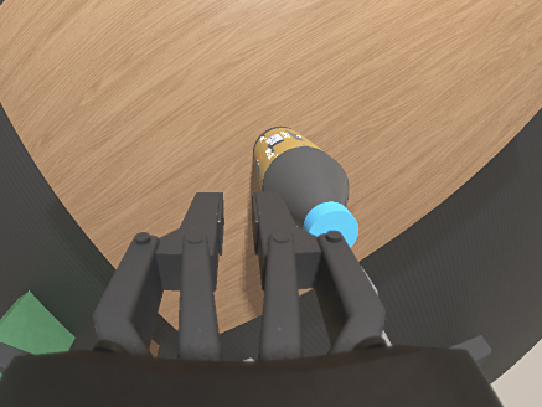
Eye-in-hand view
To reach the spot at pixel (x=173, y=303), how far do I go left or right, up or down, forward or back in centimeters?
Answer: 10.4 centimeters to the left, 28.5 centimeters down, 21.7 centimeters forward
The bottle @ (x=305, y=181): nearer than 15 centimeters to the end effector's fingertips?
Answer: yes
